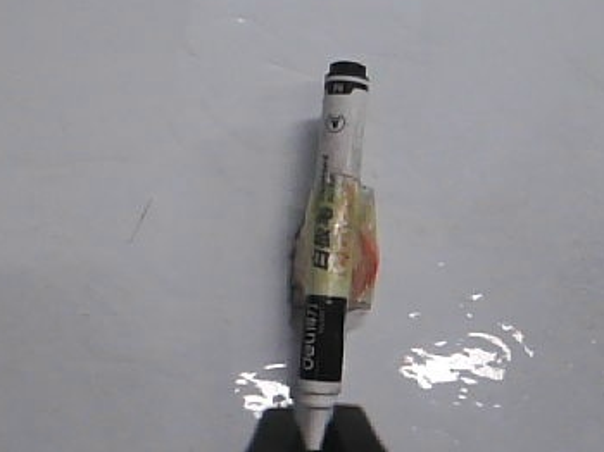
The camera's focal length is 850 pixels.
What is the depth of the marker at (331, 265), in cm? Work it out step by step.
Physical size ≈ 1.4 cm
Edges: (309, 264), (352, 266)
Size in pixels = sqrt((352 - 309)^2 + (266 - 264)^2) = 43 px
Depth = focal length * physical size / size in pixels = 850 * 1.4 / 43 = 27.7 cm
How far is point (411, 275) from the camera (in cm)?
31.2
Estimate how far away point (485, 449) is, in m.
0.308
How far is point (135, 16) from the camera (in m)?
0.310
